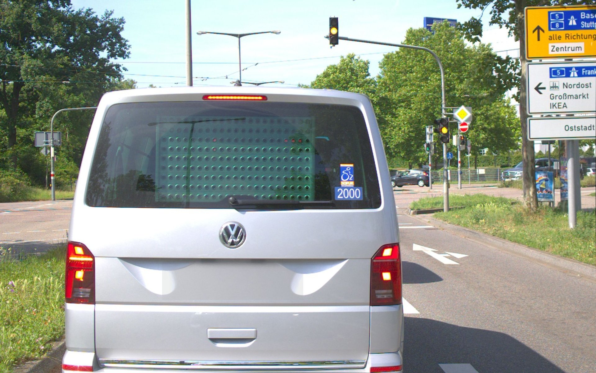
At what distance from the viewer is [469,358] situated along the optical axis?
8.62 m

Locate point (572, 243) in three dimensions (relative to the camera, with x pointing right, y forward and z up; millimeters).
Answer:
(5071, 19526, -1099)

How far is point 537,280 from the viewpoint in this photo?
49.0ft

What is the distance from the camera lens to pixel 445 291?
1359cm

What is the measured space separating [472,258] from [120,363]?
45.6 ft

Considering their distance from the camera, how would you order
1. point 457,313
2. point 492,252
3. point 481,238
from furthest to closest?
1. point 481,238
2. point 492,252
3. point 457,313

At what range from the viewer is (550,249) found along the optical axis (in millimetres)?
18554

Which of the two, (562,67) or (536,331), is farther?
(562,67)

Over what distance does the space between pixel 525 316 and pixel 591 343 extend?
5.28 feet

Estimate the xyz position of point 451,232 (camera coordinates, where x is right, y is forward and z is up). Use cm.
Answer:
(387, 2644, -121)

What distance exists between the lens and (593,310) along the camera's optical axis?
11.7m

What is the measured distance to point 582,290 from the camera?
45.2ft

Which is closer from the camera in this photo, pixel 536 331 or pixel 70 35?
pixel 536 331

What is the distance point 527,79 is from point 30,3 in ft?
184

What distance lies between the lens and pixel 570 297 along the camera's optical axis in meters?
12.9

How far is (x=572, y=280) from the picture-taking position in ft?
49.5

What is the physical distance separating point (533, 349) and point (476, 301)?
326 cm

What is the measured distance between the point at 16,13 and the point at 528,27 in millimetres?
56170

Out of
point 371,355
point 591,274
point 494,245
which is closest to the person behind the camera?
point 371,355

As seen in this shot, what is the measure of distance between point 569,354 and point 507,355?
1.69ft

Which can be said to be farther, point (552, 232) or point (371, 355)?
point (552, 232)

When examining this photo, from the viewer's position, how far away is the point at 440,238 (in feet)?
79.2

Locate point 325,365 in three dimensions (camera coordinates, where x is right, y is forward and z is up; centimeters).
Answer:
(15, 538, -92)
